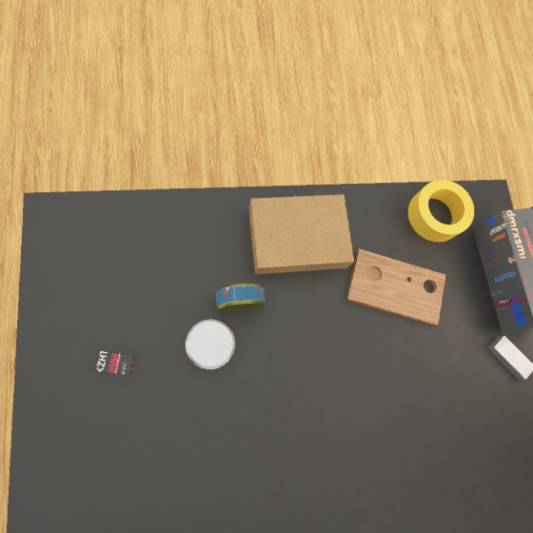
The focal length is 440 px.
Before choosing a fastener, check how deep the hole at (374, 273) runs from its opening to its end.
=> 0.8 centimeters
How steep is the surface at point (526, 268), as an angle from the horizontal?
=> 0 deg
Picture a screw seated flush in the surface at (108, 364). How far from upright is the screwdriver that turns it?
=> 0 deg
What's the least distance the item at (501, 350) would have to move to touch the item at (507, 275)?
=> 1.2 centimeters
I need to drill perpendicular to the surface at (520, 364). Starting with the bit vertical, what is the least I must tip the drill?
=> 1 deg
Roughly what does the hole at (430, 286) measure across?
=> 2.7 centimeters
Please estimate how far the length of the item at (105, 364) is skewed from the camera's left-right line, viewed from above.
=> 7 deg
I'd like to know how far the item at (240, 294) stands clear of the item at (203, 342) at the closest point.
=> 1.9 centimeters
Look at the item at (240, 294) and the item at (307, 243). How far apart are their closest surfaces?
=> 3.3 centimeters
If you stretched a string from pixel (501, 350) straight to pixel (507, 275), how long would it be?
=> 14.3 centimeters
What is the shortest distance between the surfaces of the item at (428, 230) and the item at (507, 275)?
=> 2.6 centimeters
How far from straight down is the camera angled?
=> 16 deg
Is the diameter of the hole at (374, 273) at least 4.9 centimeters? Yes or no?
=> no
